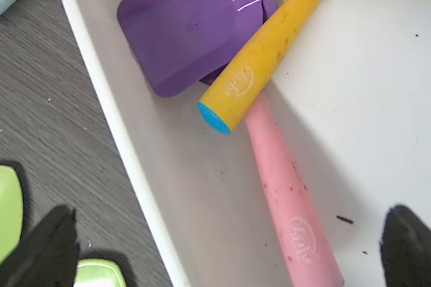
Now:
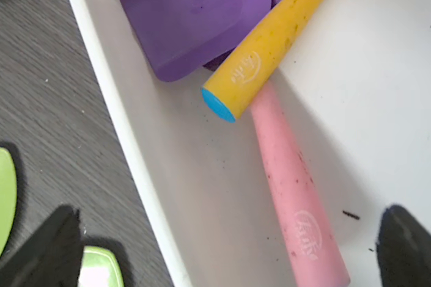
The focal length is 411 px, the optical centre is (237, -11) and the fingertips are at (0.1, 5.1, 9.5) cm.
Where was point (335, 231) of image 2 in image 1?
[329, 235]
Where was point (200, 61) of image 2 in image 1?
[196, 76]
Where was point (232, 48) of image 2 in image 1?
[226, 63]
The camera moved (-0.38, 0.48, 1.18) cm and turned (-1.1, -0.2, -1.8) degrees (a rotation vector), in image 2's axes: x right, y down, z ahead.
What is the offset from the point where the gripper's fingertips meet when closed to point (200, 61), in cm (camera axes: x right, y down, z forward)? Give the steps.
Match in image 1: (196, 76)
Lens distortion: small
Without the rotation = (196, 76) rotated by (1.1, 0.2, 1.8) degrees = (195, 66)
Disparity in x = 195 − 200 = -5 px, too small to triangulate
Estimated depth ≈ 23.9 cm
Right of the camera ≈ -2.1 cm
Down from the camera ≈ 3.9 cm
Offset = (right, down, depth) − fingertips = (-2.1, 3.9, 23.9) − (0.1, 5.1, 9.5) = (-2.2, -1.2, 14.4) cm
Between the fingers? no
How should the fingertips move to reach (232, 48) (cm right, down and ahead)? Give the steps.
Match in image 1: (226, 63)
Lens distortion: small
Without the rotation = (226, 63) rotated by (1.1, 0.2, 1.8) degrees = (225, 55)
Disparity in x = 225 − 232 = -7 px, too small to triangulate
Estimated depth ≈ 24.2 cm
Right of the camera ≈ -0.3 cm
Down from the camera ≈ 3.2 cm
Offset = (right, down, depth) − fingertips = (-0.3, 3.2, 24.2) − (0.1, 5.1, 9.5) = (-0.4, -1.9, 14.7) cm
Between the fingers? no
